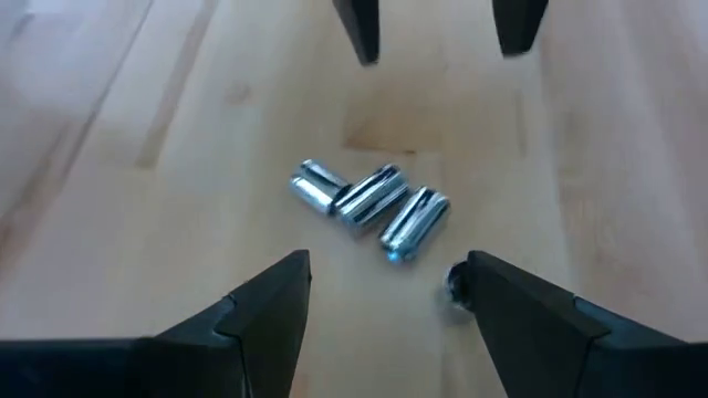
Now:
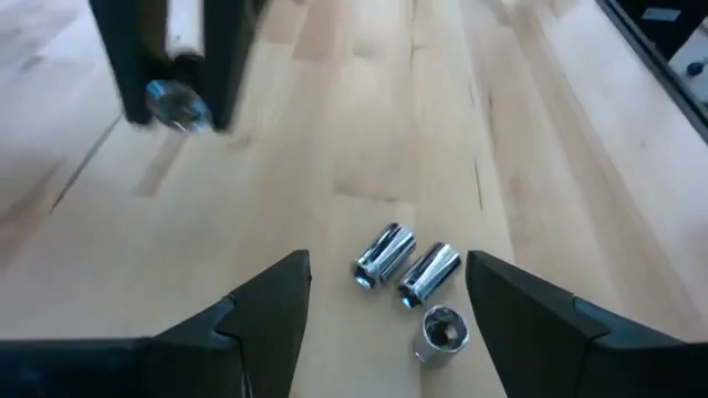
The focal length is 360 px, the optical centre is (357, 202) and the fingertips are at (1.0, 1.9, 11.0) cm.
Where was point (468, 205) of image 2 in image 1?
[506, 152]
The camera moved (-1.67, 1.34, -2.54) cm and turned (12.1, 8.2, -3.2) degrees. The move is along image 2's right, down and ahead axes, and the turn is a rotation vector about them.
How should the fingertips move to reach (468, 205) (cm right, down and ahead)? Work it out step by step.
In image 1: (506, 152)
Lens distortion: small
Without the rotation = (506, 152) rotated by (-12.1, -8.2, 3.2) degrees = (448, 236)
Shift in y = 236 - 205 = 31 px
Pixels from centre = 236 - 202 = 34 px
Depth = (focal length · move down - pixels from centre · move ahead) / shift = (360 · 1.34 - 34 · (-2.54)) / 31 = (482.4 - (-86.36)) / 31 = 568.76 / 31 = 18.3 cm
Right of the camera = (x - centre x) · depth / focal length = (468 - 357) · 18.3 / 360 = 5.6 cm
Down from the camera = (y - centre y) · depth / focal length = (205 - 202) · 18.3 / 360 = 0.2 cm
From the fingertips = (right, down, depth) - fingertips = (5.6, 0.2, 18.3) - (1.0, 1.9, 11.0) = (4.6, -1.7, 7.3) cm
Between the fingers? no
